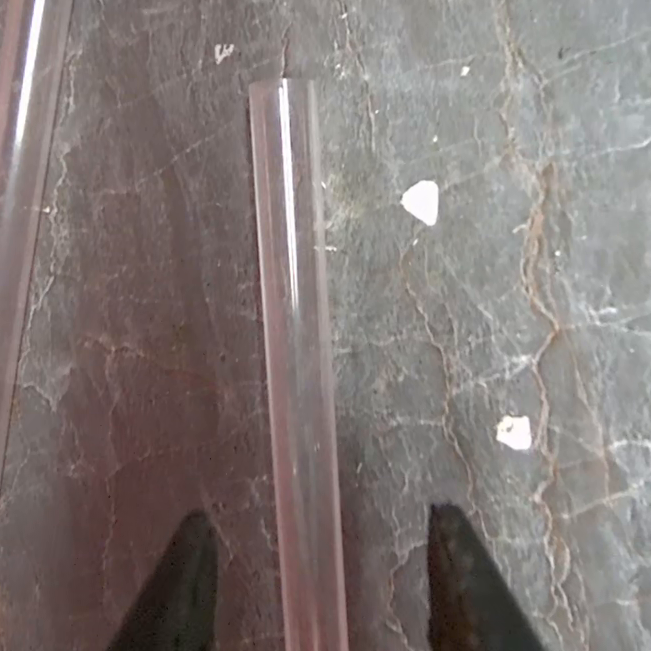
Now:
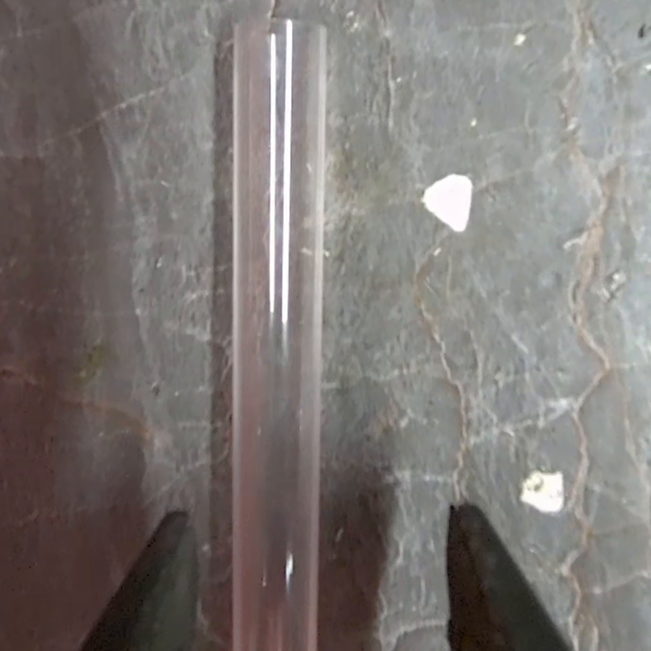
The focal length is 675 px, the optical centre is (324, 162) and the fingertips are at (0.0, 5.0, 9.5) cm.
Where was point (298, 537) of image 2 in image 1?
[323, 487]
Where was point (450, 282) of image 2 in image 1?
[427, 265]
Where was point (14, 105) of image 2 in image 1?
[119, 157]
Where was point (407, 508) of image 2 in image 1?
[408, 447]
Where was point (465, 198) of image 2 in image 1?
[433, 198]
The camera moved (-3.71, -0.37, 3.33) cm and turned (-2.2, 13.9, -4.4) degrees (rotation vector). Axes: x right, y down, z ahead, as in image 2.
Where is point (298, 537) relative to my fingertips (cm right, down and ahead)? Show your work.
Match in image 1: (323, 487)
Lens distortion: small
With the camera's turn undone = (323, 487) rotated by (2.2, -13.9, 4.4) degrees = (133, 459)
Parallax in x = 133 - 298 = -165 px
Pixels from centre = 133 - 324 = -191 px
Depth = (focal length · move right - pixels from centre · move ahead) / parallax = (675 · (-3.71) - (-191) · 3.33) / (-165) = (-2504.25 - (-636.03)) / (-165) = -1868.22 / (-165) = 11.3 cm
Right of the camera ≈ -0.4 cm
Down from the camera ≈ 5.9 cm
Offset = (right, down, depth) - fingertips = (-0.4, 5.9, 11.3) - (0.0, 5.0, 9.5) = (-0.4, 0.9, 1.8) cm
Between the fingers? maybe
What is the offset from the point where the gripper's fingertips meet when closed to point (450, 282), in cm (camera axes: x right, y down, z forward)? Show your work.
Match in image 1: (427, 265)
Lens distortion: small
With the camera's turn undone = (427, 265) rotated by (2.2, -13.9, 4.4) degrees = (255, 239)
Parallax in x = 255 - 450 = -195 px
Pixels from centre = 255 - 324 = -69 px
Depth = (focal length · move right - pixels from centre · move ahead) / parallax = (675 · (-3.71) - (-69) · 3.33) / (-195) = (-2504.25 - (-229.77)) / (-195) = -2274.48 / (-195) = 11.7 cm
Right of the camera ≈ 2.2 cm
Down from the camera ≈ 1.9 cm
Offset = (right, down, depth) - fingertips = (2.2, 1.9, 11.7) - (0.0, 5.0, 9.5) = (2.2, -3.1, 2.2) cm
Between the fingers? no
